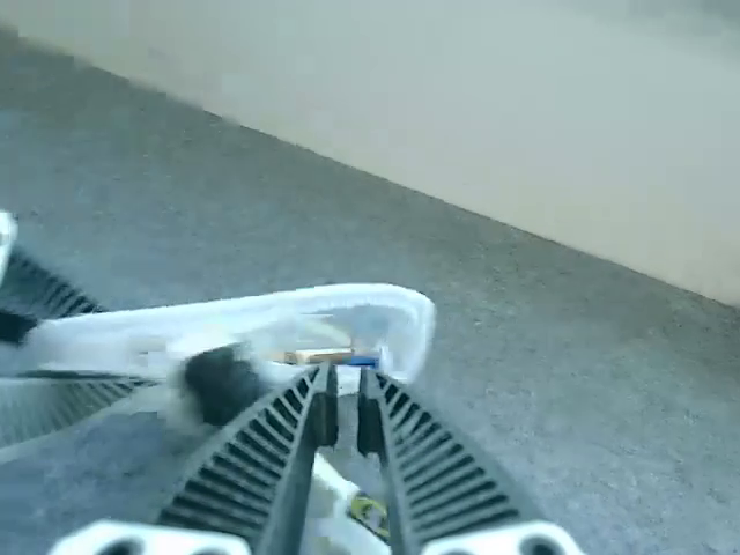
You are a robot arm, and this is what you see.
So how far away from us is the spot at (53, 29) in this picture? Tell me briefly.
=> The estimated depth of the spot at (53, 29) from the camera is 57.6 centimetres.
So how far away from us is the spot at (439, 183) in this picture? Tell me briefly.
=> The estimated depth of the spot at (439, 183) from the camera is 54.8 centimetres.
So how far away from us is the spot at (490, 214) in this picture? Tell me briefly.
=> The estimated depth of the spot at (490, 214) from the camera is 55.1 centimetres.
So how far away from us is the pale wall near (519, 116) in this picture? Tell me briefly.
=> The estimated depth of the pale wall near (519, 116) from the camera is 47.4 centimetres.
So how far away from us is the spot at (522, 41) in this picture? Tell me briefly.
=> The estimated depth of the spot at (522, 41) from the camera is 43.2 centimetres.
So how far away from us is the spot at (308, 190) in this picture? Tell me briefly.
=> The estimated depth of the spot at (308, 190) from the camera is 46.5 centimetres.
